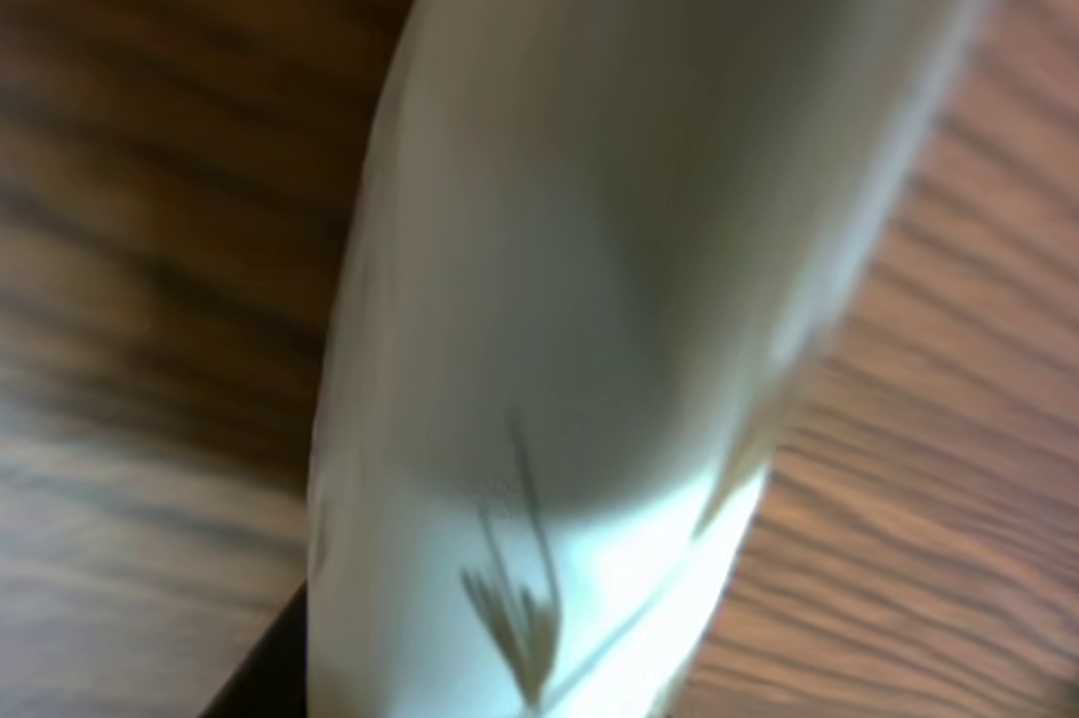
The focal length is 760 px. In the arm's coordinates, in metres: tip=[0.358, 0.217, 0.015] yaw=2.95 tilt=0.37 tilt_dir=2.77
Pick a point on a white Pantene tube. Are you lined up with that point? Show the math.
White Pantene tube: pixel (664, 83)
Going straight down, the gripper lands at: (383, 517)
Gap right in the image ≈ 0.028 m
Gap up in the image ≈ 0.062 m
Image right, in the arm's axes = (cos(yaw), sin(yaw)) = (cos(2.95), sin(2.95)) = (-0.982, 0.190)
Image up, in the arm's axes = (-sin(yaw), cos(yaw)) = (-0.190, -0.982)
Move = gap right · image right + gap up · image up = 0.028 · (-0.982, 0.190) + 0.062 · (-0.190, -0.982) = (-0.039, -0.056) m
New position = tip + move = (0.358, 0.217) + (-0.039, -0.056) = (0.319, 0.161) m
Distance to move = √((-0.039)² + (-0.056)²) = 0.068 m
Lined up (within 0.02 m)? 0.068 ≥ 0.02, so no
